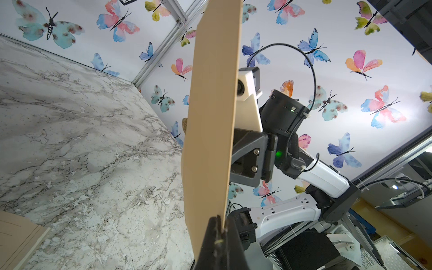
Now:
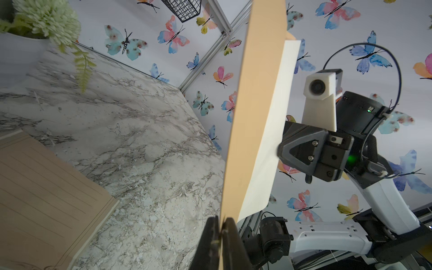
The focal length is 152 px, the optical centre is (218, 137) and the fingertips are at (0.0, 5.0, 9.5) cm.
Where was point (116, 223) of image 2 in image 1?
[46, 257]
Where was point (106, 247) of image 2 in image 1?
out of view
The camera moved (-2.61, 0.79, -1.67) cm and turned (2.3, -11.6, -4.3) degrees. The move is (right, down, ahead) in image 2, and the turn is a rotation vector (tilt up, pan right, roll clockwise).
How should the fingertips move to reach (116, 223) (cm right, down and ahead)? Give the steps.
Match in image 1: (46, 257)
Lens distortion: small
With the camera's turn undone = (46, 257) rotated by (-2.3, 11.6, 4.3) degrees = (94, 234)
Shift in x = 94 - 116 = -22 px
Pixels from centre = 94 - 218 = -124 px
Depth = (focal length * move right - pixels from centre * move ahead) / shift = (152 * (-2.61) - (-124) * (-1.67)) / (-22) = (-396.72 - 207.08) / (-22) = -603.8 / (-22) = 27.4 cm
Right of the camera ≈ -18.4 cm
Down from the camera ≈ 14.5 cm
From the fingertips = (right, down, depth) - fingertips = (-18.4, 14.5, 27.4) - (0.0, 5.0, 9.5) = (-18.4, 9.5, 17.9) cm
Between the fingers? no
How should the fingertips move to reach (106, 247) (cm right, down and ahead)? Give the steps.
Match in image 1: out of view, so can't triangulate
Estimated depth ≈ 24.1 cm
Right of the camera ≈ -17.9 cm
Down from the camera ≈ 16.4 cm
From the fingertips = (right, down, depth) - fingertips = (-17.9, 16.4, 24.1) - (0.0, 5.0, 9.5) = (-17.9, 11.4, 14.6) cm
Between the fingers? no
